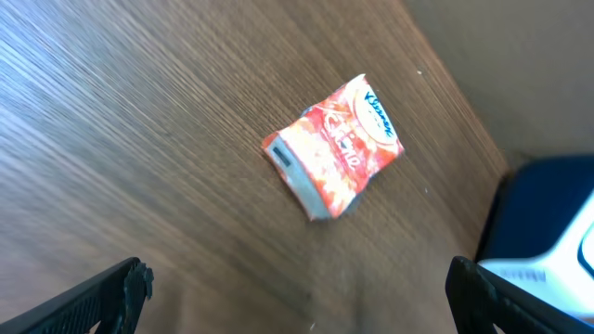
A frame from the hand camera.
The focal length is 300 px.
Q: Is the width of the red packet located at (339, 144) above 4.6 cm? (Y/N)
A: Y
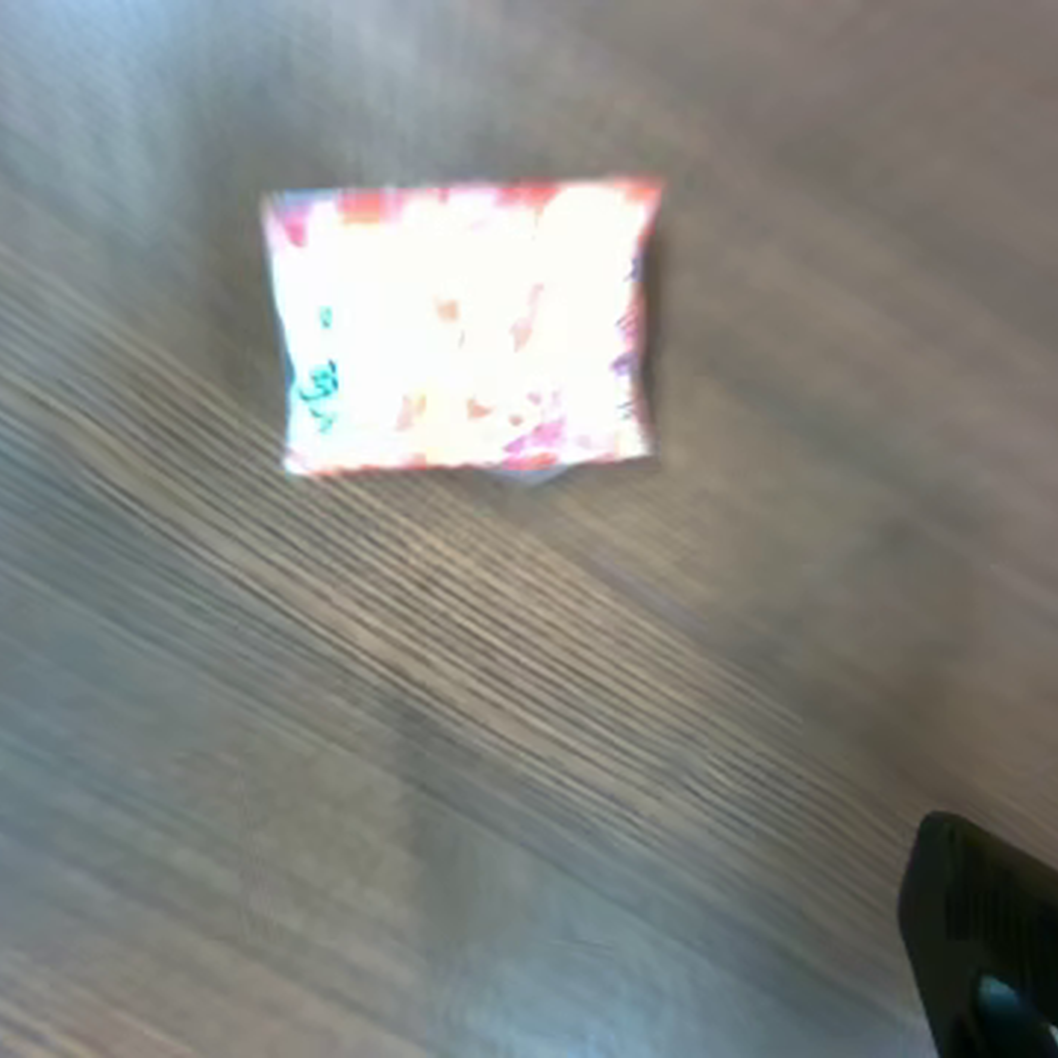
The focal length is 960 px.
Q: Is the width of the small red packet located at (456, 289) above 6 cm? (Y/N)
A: Y
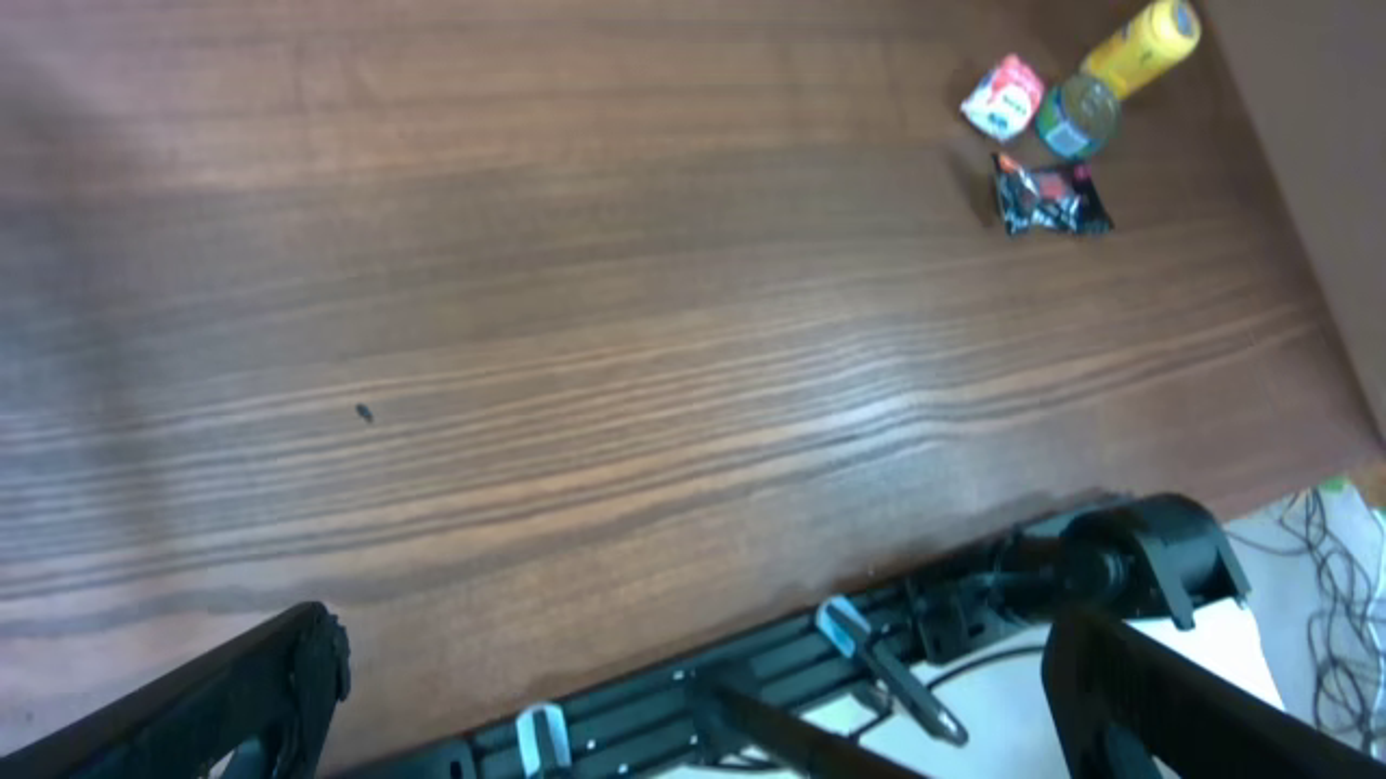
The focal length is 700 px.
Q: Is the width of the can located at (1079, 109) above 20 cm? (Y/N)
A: N
